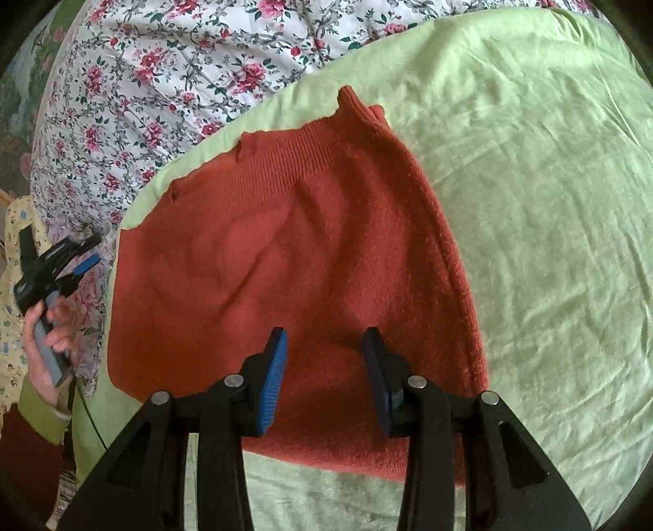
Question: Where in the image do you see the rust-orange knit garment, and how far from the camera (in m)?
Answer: column 285, row 265, 0.186m

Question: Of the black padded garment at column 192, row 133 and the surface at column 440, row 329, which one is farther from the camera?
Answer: No black padded garment in this image

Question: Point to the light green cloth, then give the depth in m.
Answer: column 530, row 205, 0.107m

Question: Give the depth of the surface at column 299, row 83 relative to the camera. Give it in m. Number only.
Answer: 0.231

